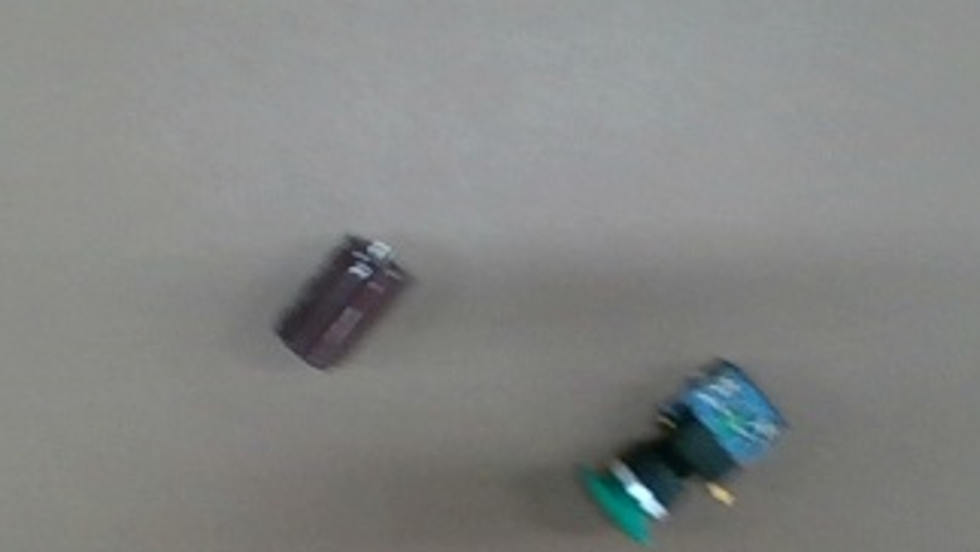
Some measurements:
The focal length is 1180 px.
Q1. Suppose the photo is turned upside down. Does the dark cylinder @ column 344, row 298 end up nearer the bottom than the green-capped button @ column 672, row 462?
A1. yes

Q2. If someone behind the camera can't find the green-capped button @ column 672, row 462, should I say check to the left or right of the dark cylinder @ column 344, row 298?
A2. right

